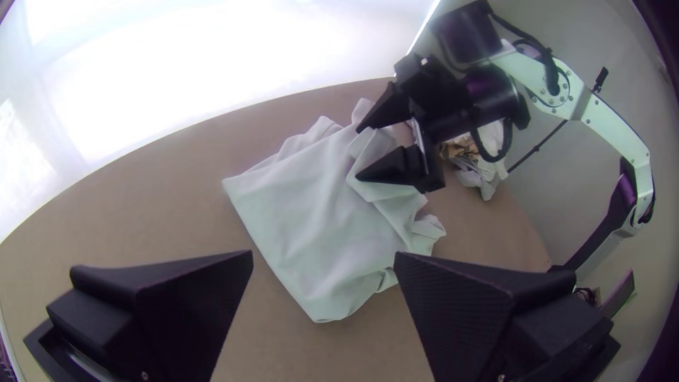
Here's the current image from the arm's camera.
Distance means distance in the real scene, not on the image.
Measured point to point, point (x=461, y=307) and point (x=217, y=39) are 0.621 m apart.
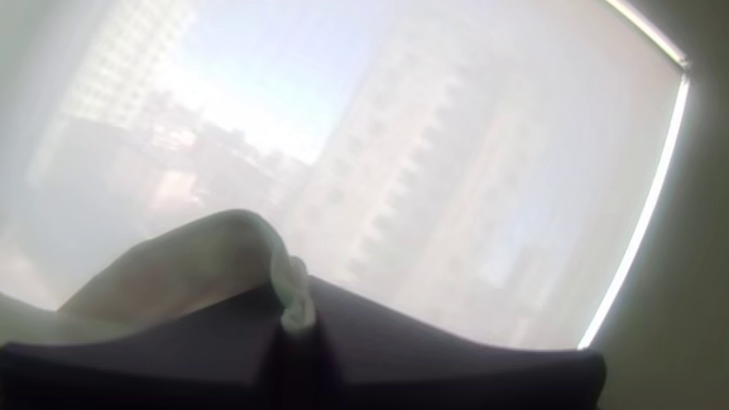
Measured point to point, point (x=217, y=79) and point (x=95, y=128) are 0.269 m apart.
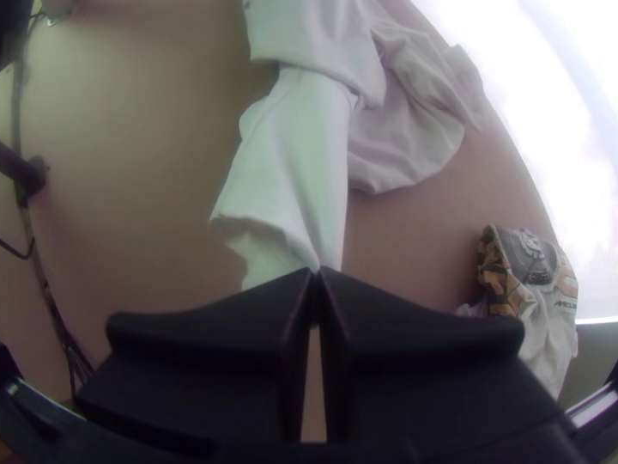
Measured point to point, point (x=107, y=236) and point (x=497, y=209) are 0.543 m apart.
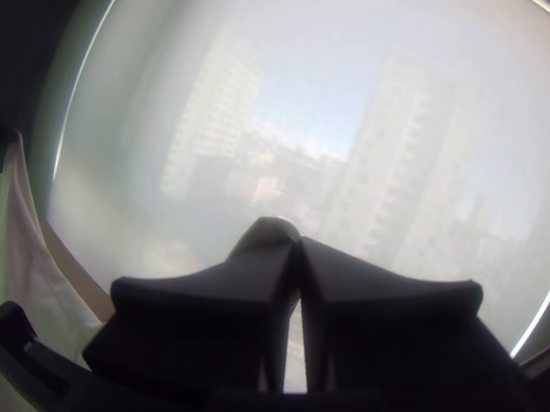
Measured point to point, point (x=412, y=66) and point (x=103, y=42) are 1.166 m apart.
